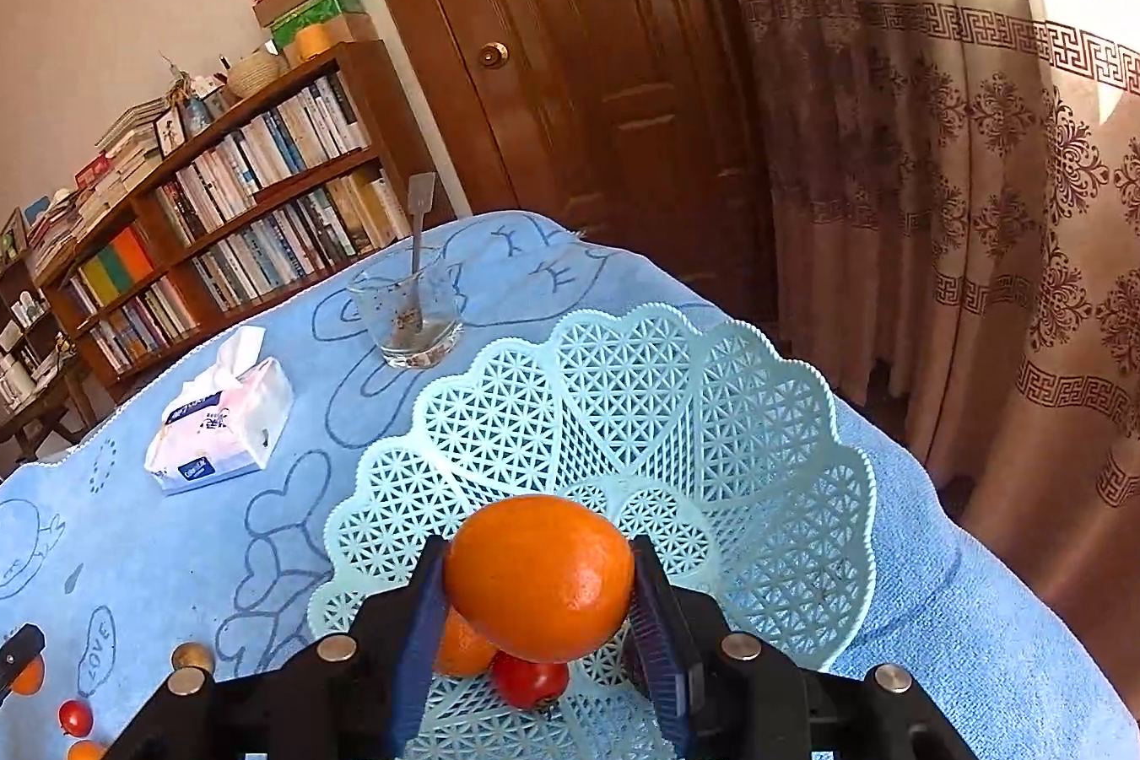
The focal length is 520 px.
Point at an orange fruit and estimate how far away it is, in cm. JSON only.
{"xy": [540, 577], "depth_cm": 10.0}
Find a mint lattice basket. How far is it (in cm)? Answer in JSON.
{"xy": [751, 459], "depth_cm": 19.8}
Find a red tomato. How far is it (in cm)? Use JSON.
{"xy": [530, 682], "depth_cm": 16.8}
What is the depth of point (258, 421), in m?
0.352
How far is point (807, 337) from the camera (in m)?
1.083
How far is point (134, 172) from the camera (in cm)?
101.2
